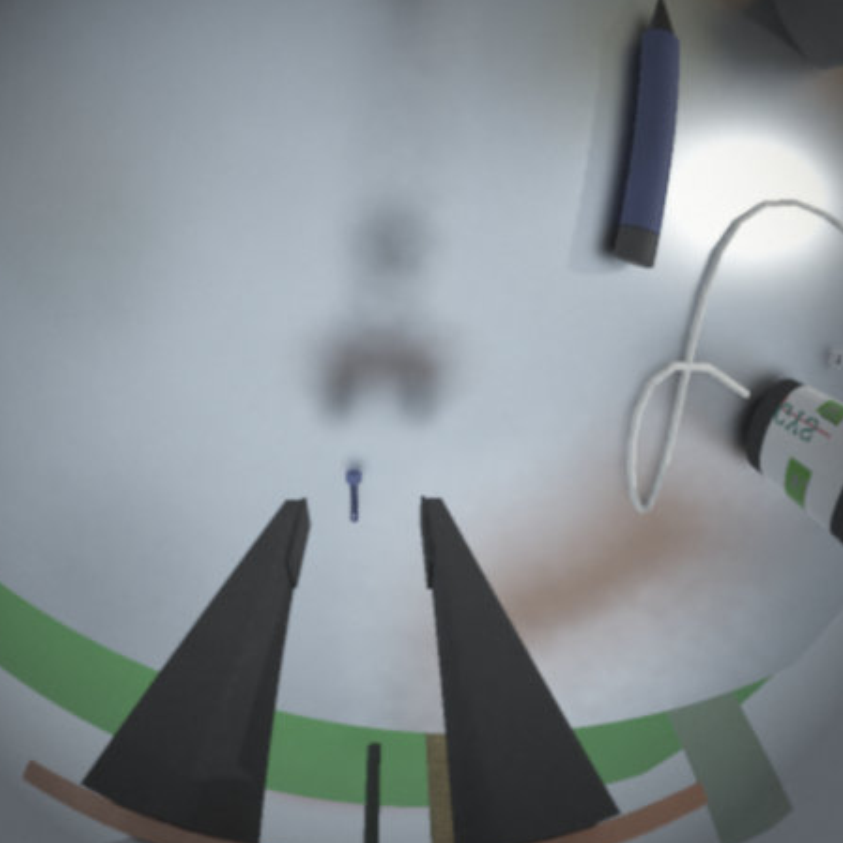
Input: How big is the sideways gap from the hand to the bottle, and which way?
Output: 226 millimeters right.
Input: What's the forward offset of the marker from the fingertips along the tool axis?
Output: 31 millimeters.
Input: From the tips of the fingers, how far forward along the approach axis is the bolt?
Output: 38 millimeters.
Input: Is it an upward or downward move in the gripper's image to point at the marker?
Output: Up.
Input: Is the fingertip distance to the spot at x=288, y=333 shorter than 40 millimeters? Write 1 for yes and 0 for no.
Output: 0
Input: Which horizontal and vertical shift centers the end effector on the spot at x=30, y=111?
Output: 182 millimeters left / 185 millimeters up.
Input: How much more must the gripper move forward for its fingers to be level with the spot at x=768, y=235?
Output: 45 millimeters.
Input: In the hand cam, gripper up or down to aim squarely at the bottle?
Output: Up.
